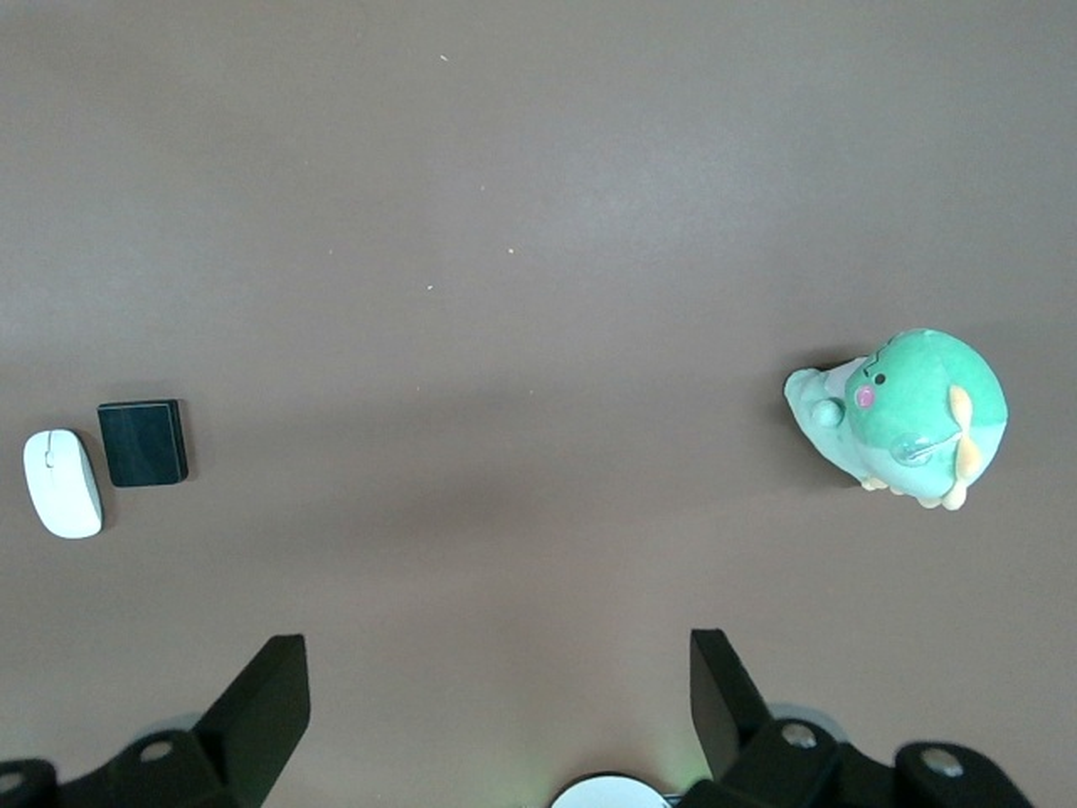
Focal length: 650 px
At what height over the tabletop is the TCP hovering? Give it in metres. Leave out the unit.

0.470

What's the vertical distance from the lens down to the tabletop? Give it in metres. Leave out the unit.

0.619

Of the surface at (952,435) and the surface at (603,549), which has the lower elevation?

surface at (603,549)

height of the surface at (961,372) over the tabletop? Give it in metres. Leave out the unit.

0.173

